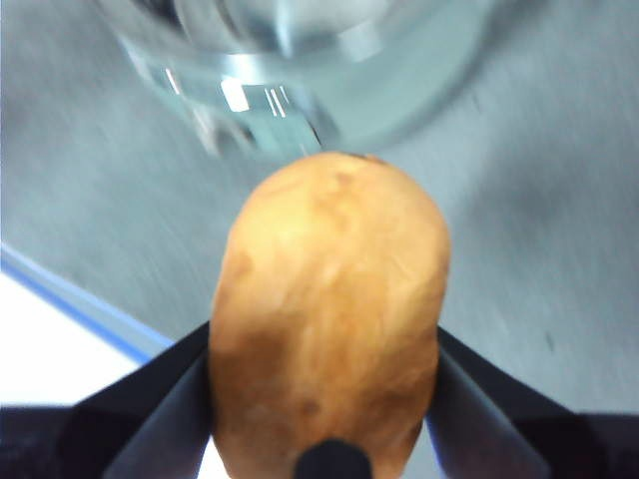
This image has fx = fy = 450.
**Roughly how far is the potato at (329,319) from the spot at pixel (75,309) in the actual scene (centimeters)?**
34.9

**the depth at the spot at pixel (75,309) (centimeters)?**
36.4

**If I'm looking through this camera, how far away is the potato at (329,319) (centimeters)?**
8.4

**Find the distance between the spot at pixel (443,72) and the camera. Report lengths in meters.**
0.274

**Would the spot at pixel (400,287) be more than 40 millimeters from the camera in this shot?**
yes

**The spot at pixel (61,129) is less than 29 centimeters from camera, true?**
no

